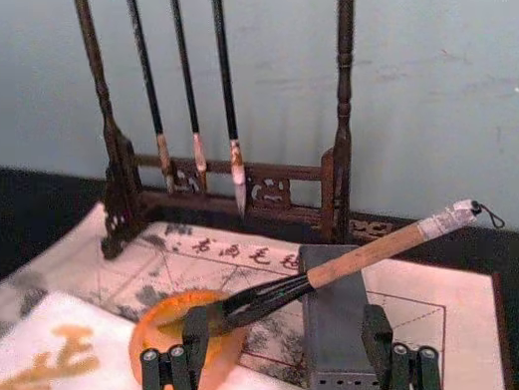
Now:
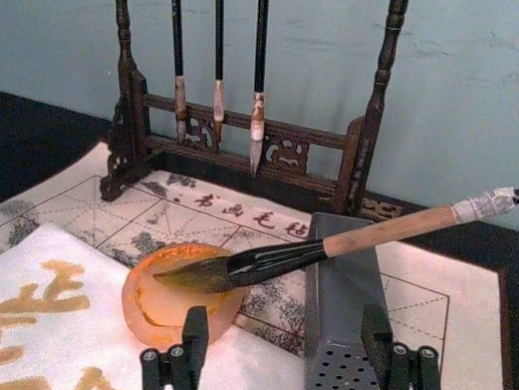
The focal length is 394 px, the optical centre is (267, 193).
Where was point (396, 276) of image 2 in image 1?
[392, 294]
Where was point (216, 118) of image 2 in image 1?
[199, 168]
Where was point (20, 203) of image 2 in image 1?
[28, 275]
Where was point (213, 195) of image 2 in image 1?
[209, 240]
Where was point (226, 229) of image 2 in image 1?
[224, 271]
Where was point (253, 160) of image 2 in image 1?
[239, 202]
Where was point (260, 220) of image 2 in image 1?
[256, 258]
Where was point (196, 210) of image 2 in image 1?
[194, 257]
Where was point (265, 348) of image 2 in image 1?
[269, 384]
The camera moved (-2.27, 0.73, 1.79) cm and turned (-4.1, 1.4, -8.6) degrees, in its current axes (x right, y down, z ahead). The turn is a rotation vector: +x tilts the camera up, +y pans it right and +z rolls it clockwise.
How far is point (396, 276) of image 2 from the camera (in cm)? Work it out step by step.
Same point in image 1: (392, 294)
Lens distortion: small
Without the rotation = (392, 294) rotated by (4.1, -1.4, 8.6) degrees = (366, 280)
Parallax in x = 366 - 396 = -30 px
Pixels from centre = 366 - 267 = 99 px
Depth = (focal length × move right - pixels from centre × move ahead) / parallax = (394 × (-2.27) - 99 × 1.79) / (-30) = (-894.38 - 177.21) / (-30) = -1071.59 / (-30) = 35.7 cm
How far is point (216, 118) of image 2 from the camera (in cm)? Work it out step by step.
Same point in image 1: (199, 168)
Lens distortion: small
Without the rotation = (199, 168) rotated by (4.1, -1.4, 8.6) degrees = (195, 129)
Parallax in x = 195 - 216 = -21 px
Pixels from centre = 195 - 267 = -72 px
Depth = (focal length × move right - pixels from centre × move ahead) / parallax = (394 × (-2.27) - (-72) × 1.79) / (-21) = (-894.38 - (-128.88)) / (-21) = -765.5 / (-21) = 36.5 cm
